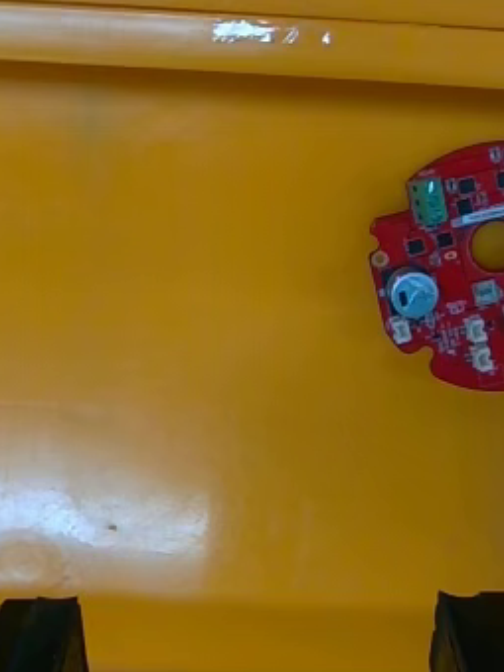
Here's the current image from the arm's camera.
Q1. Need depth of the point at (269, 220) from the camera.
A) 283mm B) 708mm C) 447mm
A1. A

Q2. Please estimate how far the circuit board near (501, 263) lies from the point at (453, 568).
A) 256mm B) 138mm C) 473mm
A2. B

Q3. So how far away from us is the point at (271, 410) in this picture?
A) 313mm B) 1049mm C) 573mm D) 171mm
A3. A

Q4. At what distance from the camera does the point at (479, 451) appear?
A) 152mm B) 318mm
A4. B

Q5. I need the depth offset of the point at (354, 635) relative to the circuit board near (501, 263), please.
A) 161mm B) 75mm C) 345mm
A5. B

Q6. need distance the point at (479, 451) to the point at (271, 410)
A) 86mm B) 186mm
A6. A

